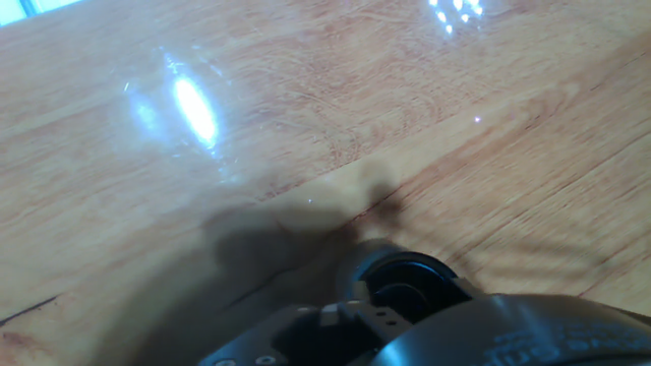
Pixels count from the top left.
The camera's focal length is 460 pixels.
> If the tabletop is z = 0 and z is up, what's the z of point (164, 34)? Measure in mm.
About 0 millimeters.
